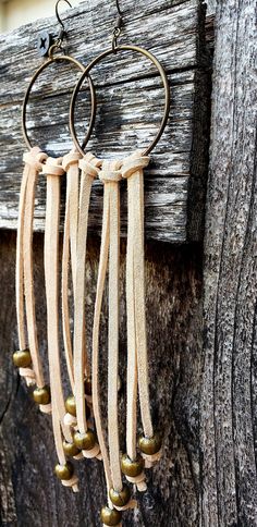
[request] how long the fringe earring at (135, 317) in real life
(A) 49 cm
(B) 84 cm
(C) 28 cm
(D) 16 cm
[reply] (D) 16 cm
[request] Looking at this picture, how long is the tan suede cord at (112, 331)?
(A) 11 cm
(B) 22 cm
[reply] (A) 11 cm
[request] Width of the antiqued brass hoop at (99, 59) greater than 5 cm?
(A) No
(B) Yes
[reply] (A) No
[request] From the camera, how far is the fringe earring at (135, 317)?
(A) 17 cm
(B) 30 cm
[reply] (B) 30 cm
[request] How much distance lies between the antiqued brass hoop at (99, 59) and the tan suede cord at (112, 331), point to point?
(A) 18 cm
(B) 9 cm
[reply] (B) 9 cm
